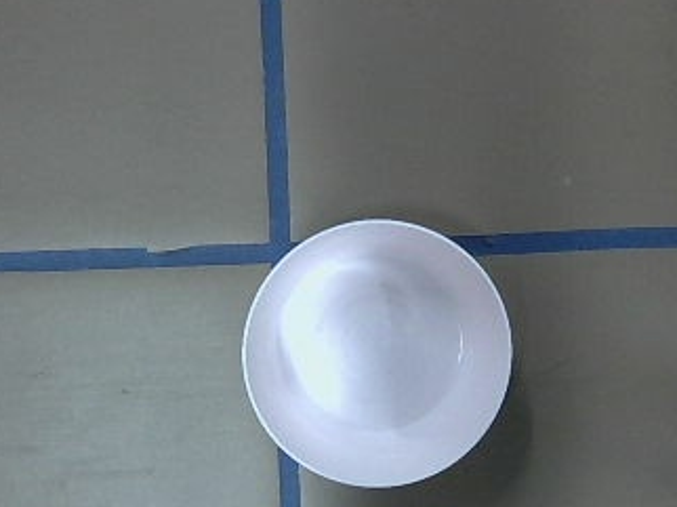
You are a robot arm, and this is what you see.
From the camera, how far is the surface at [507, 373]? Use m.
0.427 m, roughly.
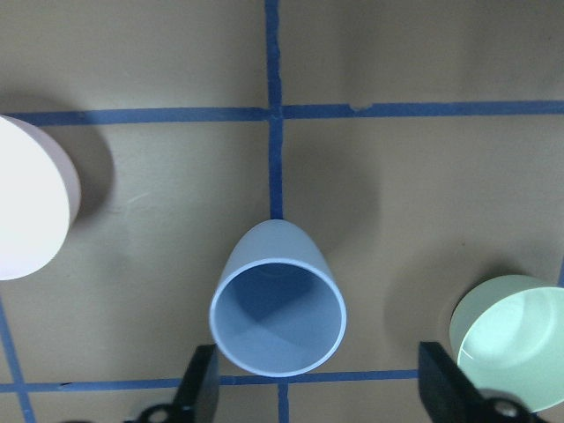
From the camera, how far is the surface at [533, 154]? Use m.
0.314 m, roughly.
